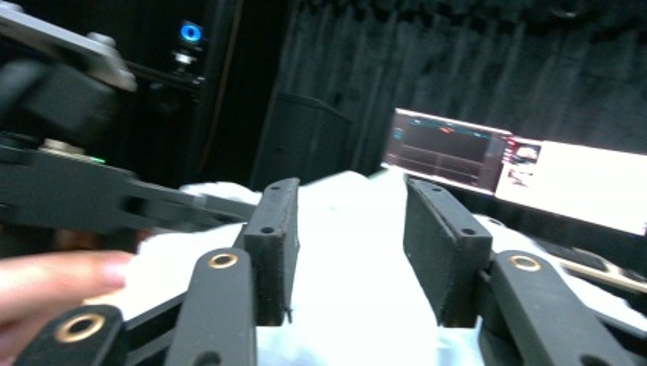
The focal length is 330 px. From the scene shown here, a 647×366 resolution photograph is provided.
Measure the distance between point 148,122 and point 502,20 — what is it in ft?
6.532

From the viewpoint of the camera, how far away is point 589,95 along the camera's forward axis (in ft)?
5.766

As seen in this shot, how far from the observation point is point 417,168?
6.087 feet

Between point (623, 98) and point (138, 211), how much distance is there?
2.307m

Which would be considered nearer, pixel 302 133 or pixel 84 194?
pixel 84 194

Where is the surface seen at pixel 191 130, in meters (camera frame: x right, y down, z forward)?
(-0.589, -0.235, 1.484)

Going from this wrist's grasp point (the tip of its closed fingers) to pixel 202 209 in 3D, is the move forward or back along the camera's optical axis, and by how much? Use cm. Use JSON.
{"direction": "forward", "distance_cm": 6.5}

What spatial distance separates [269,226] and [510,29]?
230.6 cm

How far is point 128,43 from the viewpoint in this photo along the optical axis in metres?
1.272

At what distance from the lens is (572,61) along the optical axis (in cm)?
178.3

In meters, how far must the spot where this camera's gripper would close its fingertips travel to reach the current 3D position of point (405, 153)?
1.829

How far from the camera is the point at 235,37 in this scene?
1.492m

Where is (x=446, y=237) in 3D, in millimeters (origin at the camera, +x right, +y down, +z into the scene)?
(28, 13, 76)

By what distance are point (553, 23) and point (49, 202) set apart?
235.2 centimetres

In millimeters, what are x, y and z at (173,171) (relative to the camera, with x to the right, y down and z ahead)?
(-693, -52, 1532)

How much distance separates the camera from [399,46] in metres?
2.141

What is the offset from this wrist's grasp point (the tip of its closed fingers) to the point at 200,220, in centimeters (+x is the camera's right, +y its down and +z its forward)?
(-7.4, 1.3, 6.3)

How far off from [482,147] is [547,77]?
22.57 inches

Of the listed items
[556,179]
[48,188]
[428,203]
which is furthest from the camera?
[556,179]

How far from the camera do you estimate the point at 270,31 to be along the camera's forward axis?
144.1cm

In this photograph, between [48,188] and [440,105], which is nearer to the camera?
[48,188]

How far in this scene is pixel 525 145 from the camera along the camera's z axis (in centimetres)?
166.7

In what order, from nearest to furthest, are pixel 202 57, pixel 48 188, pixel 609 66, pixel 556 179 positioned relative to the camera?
pixel 48 188, pixel 202 57, pixel 556 179, pixel 609 66

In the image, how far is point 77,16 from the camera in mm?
1130

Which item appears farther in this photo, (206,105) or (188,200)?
(206,105)

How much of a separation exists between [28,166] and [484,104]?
2.153m

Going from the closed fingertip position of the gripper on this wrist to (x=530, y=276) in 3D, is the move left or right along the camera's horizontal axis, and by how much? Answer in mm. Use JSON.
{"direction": "right", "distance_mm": 30}
